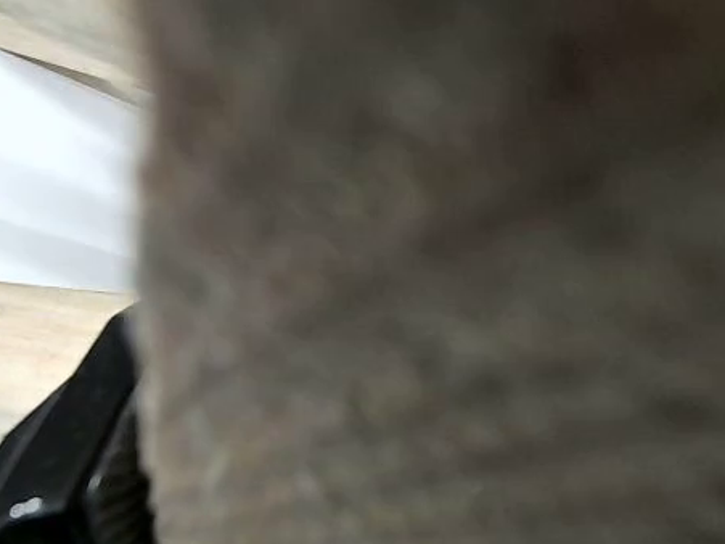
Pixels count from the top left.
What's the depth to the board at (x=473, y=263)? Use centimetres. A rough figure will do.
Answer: About 4 cm.
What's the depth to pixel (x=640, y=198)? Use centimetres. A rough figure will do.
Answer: About 4 cm.
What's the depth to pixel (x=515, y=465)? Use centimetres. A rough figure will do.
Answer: About 5 cm.
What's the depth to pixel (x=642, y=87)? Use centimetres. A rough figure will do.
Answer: About 3 cm.
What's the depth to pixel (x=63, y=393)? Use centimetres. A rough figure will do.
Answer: About 6 cm.
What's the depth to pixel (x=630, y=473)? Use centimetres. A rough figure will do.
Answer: About 4 cm.
